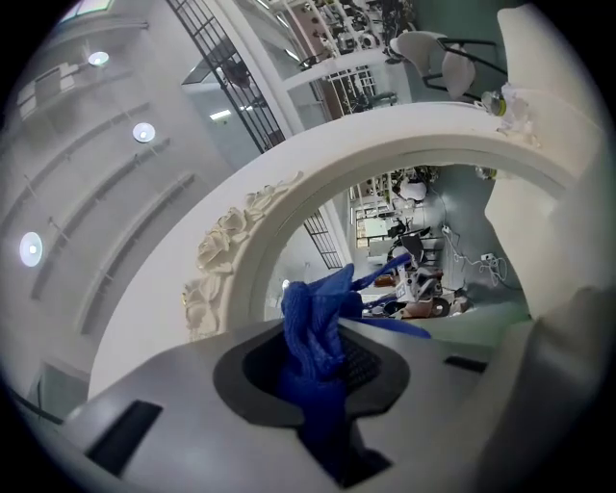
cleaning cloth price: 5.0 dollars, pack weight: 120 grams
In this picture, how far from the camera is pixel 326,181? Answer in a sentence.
Pixel 326,181 sits about 238 mm away.
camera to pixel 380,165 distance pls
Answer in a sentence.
The camera is 243 mm from pixel 380,165.
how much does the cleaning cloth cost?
the cleaning cloth costs 5.0 dollars.
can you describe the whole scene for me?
a gripper is holding a bunched-up blue cloth in front of a mirror with a pale frame decorated with carved flowers. the mirror reflects a cluttered room with a greenish floor and some cables. behind it there's a big indoor space with a white ceiling, round lights and some chairs, all tilted sideways in a fisheye view.
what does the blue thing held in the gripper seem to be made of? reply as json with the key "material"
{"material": "fabric"}
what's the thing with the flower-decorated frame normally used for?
seeing your reflection
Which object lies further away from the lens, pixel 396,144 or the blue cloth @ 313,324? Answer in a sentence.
Pixel 396,144 is the more distant one.
